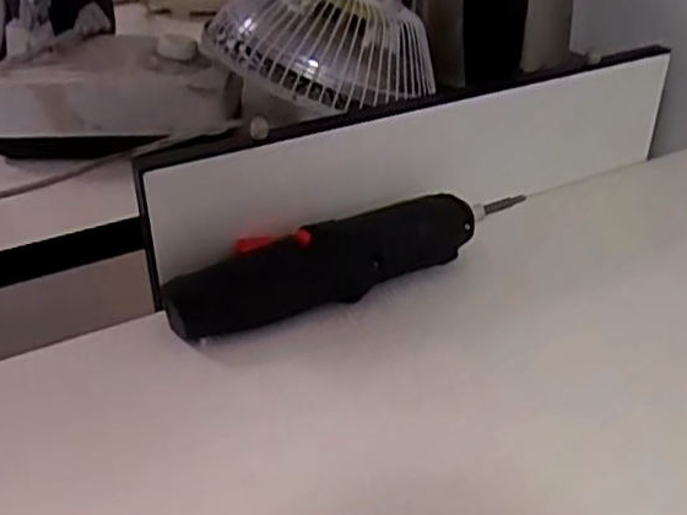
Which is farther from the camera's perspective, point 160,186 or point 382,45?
point 382,45

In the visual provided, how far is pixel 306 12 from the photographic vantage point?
0.595m

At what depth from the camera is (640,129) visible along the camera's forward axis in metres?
0.603

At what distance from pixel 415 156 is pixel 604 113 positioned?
0.527 ft

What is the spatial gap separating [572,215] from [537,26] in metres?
0.205

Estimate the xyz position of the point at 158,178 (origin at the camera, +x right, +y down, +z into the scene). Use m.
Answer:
(-0.102, -0.044, 0.440)

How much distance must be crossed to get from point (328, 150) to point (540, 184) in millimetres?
191

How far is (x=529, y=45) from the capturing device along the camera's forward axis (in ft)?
2.195

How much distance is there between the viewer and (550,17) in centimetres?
68.0

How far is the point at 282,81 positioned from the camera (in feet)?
1.838

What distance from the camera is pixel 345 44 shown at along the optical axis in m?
0.598

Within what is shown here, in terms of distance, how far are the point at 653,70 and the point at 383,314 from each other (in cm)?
28.8

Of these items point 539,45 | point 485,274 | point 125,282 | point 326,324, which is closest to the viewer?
point 326,324

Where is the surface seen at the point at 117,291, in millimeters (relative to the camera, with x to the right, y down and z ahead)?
(-167, 25, 591)

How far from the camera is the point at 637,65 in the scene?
563 mm

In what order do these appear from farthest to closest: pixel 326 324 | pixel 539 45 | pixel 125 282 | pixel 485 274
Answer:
pixel 539 45 > pixel 125 282 > pixel 485 274 > pixel 326 324

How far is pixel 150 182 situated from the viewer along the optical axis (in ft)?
1.437

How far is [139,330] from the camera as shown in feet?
1.529

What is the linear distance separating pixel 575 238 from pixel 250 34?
27.9cm

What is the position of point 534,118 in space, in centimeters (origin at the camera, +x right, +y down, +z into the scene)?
(12.8, -9.4, 53.8)

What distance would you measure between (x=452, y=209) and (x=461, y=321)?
0.082m

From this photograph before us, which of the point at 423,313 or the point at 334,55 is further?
the point at 334,55

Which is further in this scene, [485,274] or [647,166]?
[647,166]
